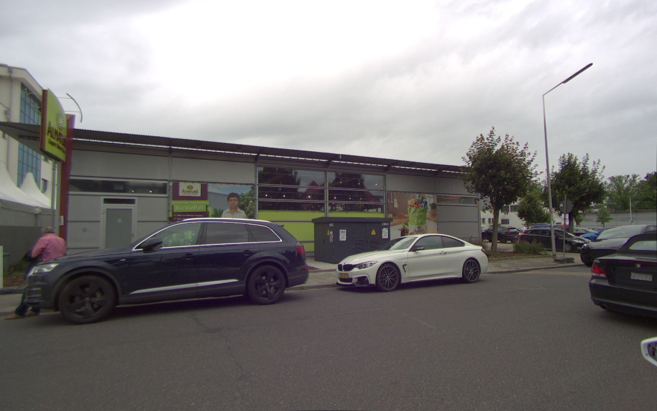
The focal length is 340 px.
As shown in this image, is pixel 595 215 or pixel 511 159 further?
pixel 595 215

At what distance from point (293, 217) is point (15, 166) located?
29795mm

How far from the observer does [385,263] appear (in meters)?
8.27

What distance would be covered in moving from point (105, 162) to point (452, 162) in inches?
691

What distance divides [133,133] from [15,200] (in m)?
9.07

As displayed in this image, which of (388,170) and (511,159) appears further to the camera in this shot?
(388,170)

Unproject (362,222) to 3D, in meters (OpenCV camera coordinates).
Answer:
(1.38, 0.62, 14.58)

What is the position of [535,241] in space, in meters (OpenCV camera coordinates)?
(11.15, 1.74, 18.38)

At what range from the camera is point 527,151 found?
18672 mm

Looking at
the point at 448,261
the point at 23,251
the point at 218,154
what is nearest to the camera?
the point at 23,251

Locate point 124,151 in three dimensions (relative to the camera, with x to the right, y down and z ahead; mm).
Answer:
(-8532, -2229, 13919)

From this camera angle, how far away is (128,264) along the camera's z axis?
5.74m

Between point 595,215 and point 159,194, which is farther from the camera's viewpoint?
point 595,215

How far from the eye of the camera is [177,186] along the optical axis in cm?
1465

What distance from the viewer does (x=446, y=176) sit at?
71.3 ft

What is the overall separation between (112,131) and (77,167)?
1.87 meters

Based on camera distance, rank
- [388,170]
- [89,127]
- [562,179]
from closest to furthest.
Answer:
1. [89,127]
2. [388,170]
3. [562,179]

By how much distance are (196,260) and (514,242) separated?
18060 mm

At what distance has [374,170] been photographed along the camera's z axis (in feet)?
62.9

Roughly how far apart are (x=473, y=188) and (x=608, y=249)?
49.6 feet

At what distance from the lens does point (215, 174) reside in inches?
610

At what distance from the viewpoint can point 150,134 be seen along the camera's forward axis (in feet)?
46.4

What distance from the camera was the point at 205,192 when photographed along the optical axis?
1516 cm
